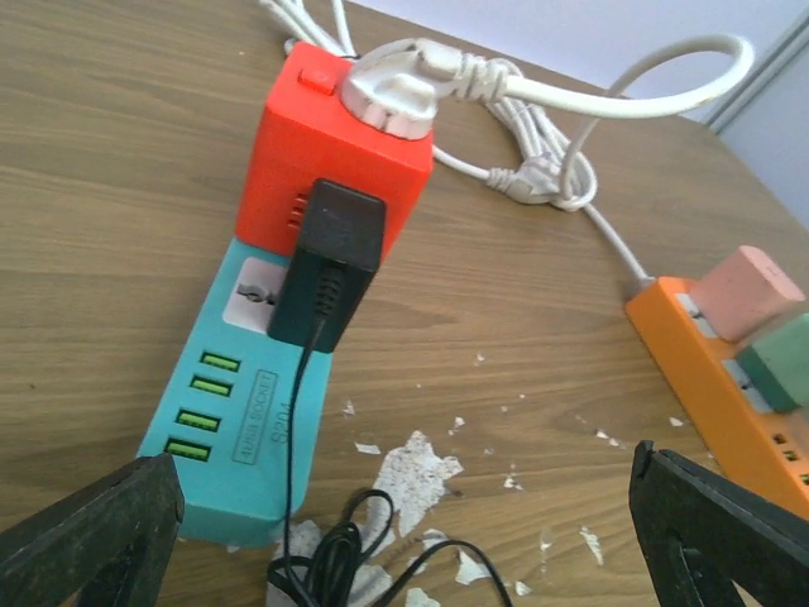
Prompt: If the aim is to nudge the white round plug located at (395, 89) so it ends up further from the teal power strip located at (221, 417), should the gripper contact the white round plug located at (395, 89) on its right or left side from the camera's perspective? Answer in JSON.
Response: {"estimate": "left"}

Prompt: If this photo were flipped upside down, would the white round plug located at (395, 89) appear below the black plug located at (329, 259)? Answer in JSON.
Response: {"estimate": "yes"}

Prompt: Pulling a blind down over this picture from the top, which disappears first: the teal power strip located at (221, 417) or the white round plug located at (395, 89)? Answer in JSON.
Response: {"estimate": "the white round plug"}

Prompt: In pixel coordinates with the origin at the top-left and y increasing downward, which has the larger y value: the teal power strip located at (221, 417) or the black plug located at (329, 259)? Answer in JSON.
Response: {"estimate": "the teal power strip"}

